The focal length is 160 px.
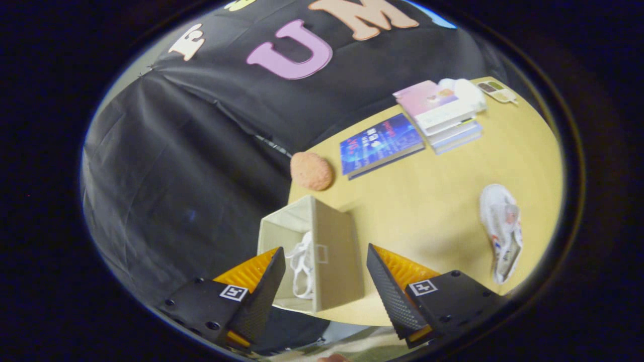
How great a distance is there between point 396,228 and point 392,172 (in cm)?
18.1

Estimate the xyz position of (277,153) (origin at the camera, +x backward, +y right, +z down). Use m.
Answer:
(-0.929, -0.287, -0.234)

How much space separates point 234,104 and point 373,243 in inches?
36.06

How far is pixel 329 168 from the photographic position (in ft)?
1.884

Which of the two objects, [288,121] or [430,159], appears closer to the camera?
[430,159]

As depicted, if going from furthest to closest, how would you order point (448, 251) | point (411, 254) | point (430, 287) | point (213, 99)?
point (213, 99) > point (411, 254) > point (448, 251) > point (430, 287)

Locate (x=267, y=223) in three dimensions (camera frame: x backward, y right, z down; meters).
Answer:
(-0.436, -0.165, 0.116)

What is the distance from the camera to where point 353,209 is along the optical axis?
46.5 centimetres

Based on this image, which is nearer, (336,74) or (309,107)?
(336,74)

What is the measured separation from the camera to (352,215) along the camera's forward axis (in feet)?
1.493

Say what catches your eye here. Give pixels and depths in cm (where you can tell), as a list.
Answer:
- small palette [498,91]
- beige fabric storage box [332,251]: 30.5 cm
- white shoe [302,264]: 39.2 cm
- blue book [380,143]: 47.3 cm
- yellow table [432,201]: 32.3 cm

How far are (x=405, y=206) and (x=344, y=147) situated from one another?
33.3 centimetres

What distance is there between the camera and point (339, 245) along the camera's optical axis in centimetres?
33.6

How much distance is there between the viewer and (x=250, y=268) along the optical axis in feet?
0.320

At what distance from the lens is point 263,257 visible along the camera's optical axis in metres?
0.119

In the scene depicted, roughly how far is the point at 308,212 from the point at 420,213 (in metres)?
0.265

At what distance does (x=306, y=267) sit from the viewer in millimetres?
381

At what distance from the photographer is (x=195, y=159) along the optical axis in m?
0.539
